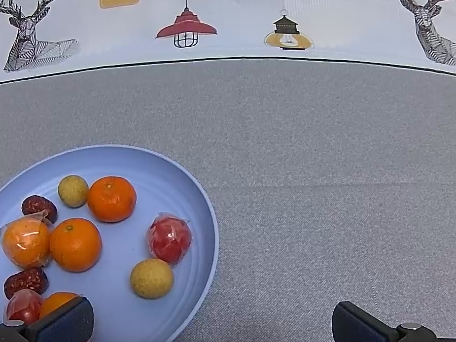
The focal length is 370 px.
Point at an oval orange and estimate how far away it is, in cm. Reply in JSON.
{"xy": [75, 240], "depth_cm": 24.4}
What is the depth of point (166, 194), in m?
0.290
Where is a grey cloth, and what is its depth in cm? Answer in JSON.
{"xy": [444, 202], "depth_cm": 28.6}
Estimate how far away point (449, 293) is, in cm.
23.3
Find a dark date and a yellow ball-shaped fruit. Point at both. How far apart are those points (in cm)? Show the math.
Dark date: at (31, 278), depth ≈ 23.6 cm
Yellow ball-shaped fruit: at (152, 278), depth ≈ 23.4 cm
Gap in the image plane ≈ 8.8 cm
Depth gap = 23.6 - 23.4 = 0.2 cm
Straight-line distance = sqrt(gap in the image plane^2 + depth gap^2) = sqrt(8.8^2 + 0.2^2) = 8.8 cm
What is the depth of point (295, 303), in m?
0.240
